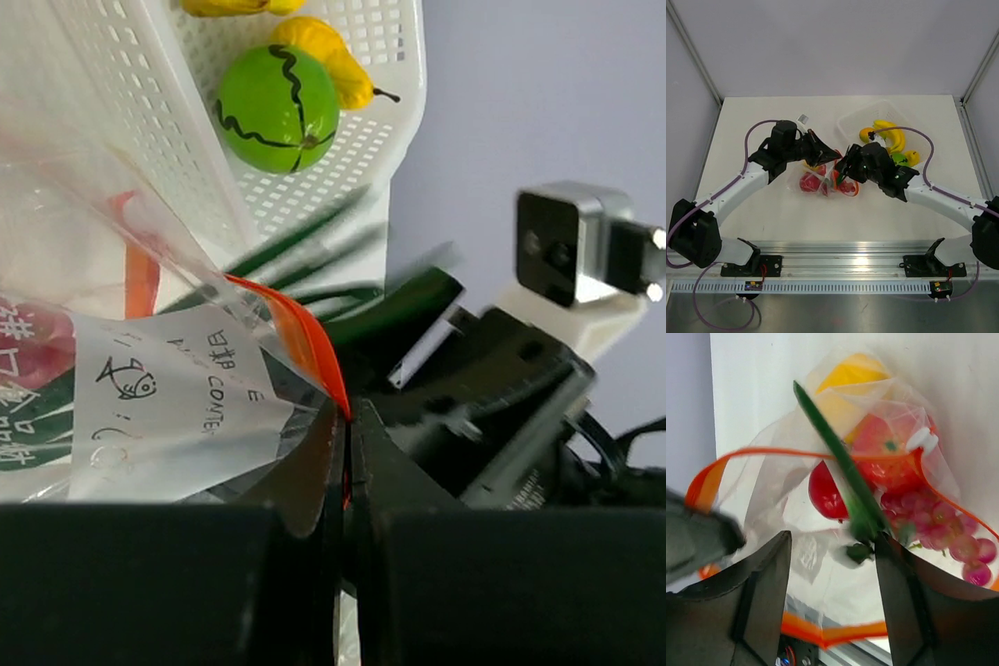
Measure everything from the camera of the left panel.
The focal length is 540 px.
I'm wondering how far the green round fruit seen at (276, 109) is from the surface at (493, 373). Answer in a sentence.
The distance is about 250 millimeters.

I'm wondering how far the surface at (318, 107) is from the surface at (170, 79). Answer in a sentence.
The distance is about 145 millimeters.

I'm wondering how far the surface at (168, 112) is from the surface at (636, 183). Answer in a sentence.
The distance is about 581 millimeters.

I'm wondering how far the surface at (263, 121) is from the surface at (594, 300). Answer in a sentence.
The distance is about 241 millimeters.

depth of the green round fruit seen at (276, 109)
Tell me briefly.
Looks like 344 millimeters.

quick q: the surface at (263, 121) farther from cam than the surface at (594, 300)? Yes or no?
Yes.

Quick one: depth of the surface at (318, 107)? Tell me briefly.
Around 354 millimeters.

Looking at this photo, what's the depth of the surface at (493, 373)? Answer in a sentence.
The camera is 168 millimeters from the surface at (493, 373).

